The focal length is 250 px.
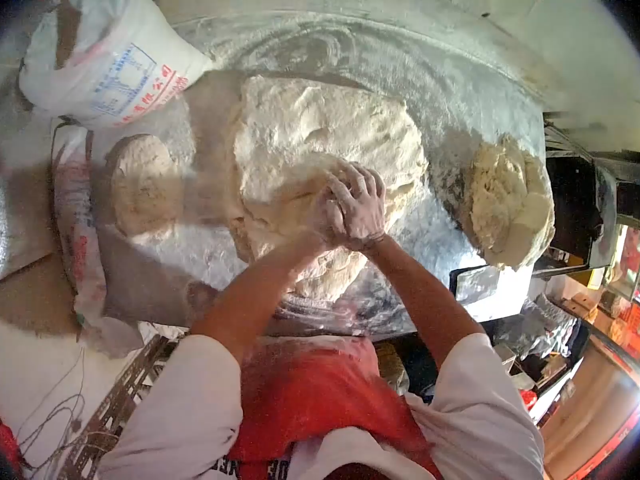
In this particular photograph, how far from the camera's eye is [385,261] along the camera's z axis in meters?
0.394

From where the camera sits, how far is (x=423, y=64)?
445 mm

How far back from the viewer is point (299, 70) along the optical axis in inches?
16.90

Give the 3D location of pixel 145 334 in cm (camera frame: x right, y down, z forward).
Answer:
(-75.9, 41.1, 81.2)

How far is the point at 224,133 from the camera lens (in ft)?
1.480

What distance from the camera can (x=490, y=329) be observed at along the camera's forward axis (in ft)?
4.646

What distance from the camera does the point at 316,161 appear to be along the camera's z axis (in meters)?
0.420

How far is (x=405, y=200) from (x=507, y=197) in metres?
0.273

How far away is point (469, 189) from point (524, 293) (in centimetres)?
48.2

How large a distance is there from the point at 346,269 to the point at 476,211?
34.8cm

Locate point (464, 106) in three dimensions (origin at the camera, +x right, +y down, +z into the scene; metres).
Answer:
(0.367, -0.339, 0.475)

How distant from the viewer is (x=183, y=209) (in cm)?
47.2

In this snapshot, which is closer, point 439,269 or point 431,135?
point 431,135

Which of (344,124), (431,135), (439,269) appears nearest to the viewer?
(344,124)

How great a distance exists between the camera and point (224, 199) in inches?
18.74

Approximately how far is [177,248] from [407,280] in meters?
0.479

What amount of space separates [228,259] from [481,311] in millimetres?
722

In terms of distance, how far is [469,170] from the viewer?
1.689 ft

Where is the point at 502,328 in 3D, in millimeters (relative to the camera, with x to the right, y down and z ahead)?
(1381, 656, 1381)

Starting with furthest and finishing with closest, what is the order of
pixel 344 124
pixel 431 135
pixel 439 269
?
pixel 439 269 > pixel 431 135 > pixel 344 124

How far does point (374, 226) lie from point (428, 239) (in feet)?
0.693
